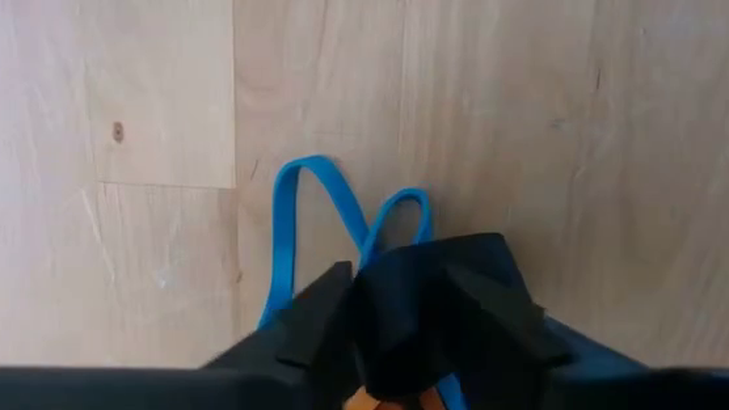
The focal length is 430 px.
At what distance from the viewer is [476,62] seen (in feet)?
0.359

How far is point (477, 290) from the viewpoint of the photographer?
87 mm

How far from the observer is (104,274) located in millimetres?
134

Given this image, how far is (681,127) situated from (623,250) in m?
0.034

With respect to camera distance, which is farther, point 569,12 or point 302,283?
point 302,283

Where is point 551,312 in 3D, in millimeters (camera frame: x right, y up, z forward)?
(52, -30, 118)

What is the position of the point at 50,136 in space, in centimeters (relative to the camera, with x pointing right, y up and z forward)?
(-9.6, 2.1, 12.8)

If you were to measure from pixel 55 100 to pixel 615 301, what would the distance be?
171 mm

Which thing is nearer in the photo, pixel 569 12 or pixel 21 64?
pixel 569 12

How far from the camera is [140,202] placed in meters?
0.128

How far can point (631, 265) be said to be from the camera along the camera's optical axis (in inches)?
4.45

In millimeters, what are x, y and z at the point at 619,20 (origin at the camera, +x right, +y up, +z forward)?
(62, 45, 104)

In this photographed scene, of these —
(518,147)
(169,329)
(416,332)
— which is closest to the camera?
(416,332)

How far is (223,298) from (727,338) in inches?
5.58

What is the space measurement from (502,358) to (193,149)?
9.9cm

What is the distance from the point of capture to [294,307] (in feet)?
0.255

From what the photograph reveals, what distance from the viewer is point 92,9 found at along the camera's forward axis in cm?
11.9

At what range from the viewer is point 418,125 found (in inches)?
4.48

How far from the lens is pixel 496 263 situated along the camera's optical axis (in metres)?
0.104

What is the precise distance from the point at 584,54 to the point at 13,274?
0.605 feet

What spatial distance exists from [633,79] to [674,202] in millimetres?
33

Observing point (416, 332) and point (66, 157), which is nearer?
point (416, 332)

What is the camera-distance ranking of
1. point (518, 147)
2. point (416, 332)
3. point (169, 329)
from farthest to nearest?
point (169, 329) > point (518, 147) > point (416, 332)
